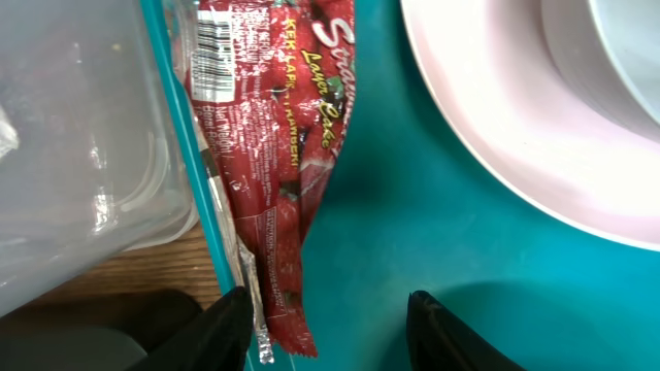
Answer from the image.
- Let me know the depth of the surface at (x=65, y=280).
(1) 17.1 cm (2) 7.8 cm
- (1) 17.1 cm
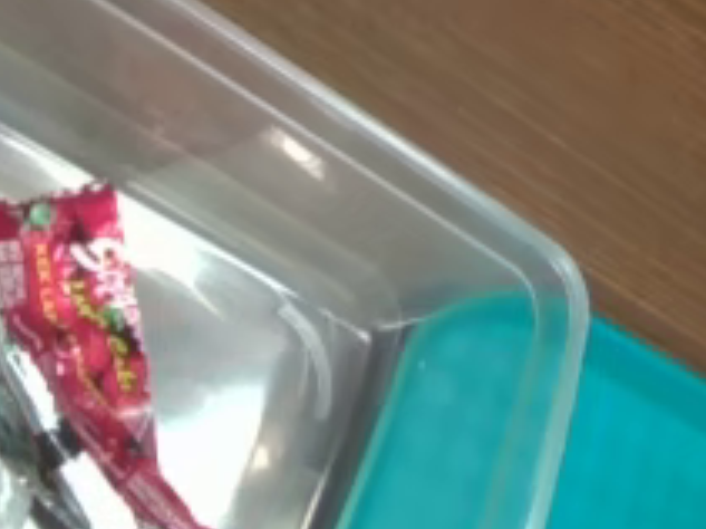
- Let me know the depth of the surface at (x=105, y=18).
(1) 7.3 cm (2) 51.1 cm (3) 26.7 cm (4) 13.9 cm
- (3) 26.7 cm
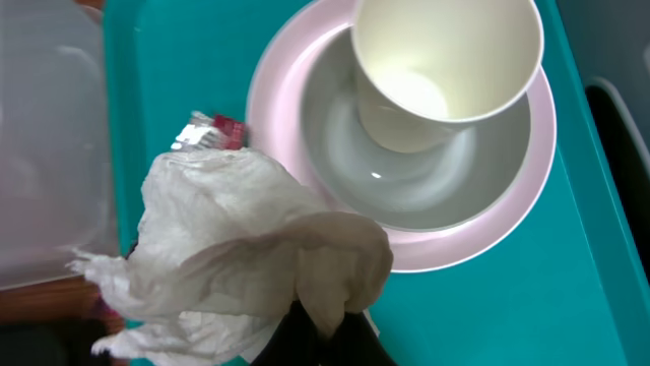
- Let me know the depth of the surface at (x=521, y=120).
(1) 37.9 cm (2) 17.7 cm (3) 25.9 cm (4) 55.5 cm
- (2) 17.7 cm
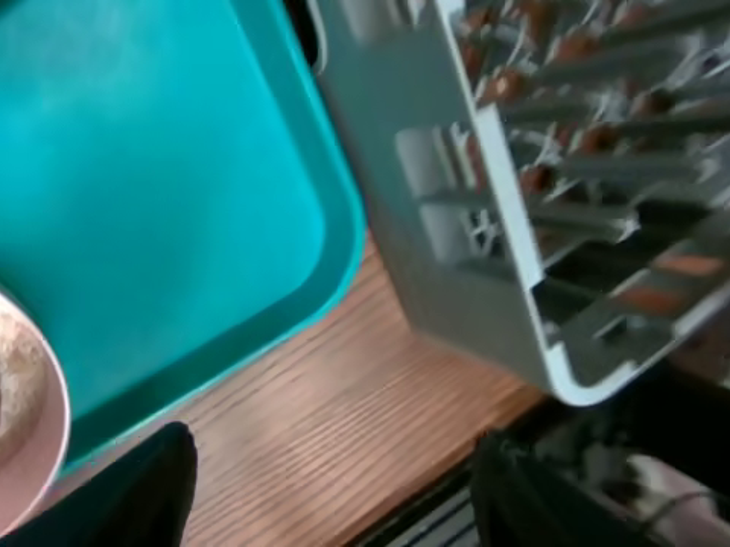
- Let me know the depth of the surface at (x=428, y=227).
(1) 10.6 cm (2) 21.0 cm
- (2) 21.0 cm
